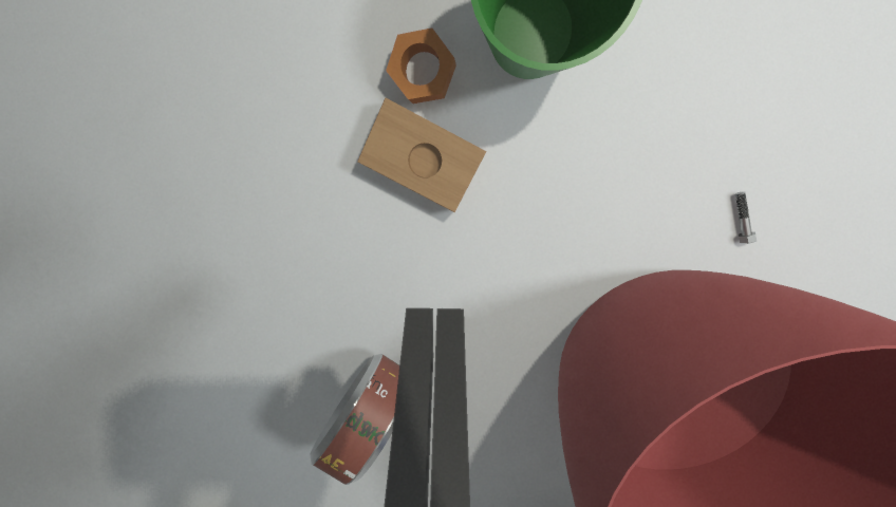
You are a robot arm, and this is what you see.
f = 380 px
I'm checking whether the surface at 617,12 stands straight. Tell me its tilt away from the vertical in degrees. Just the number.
9
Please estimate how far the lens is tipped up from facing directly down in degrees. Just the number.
14
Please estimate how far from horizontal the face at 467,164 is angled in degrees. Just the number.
0
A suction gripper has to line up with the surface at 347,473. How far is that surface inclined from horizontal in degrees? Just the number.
15
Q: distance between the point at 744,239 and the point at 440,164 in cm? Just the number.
22
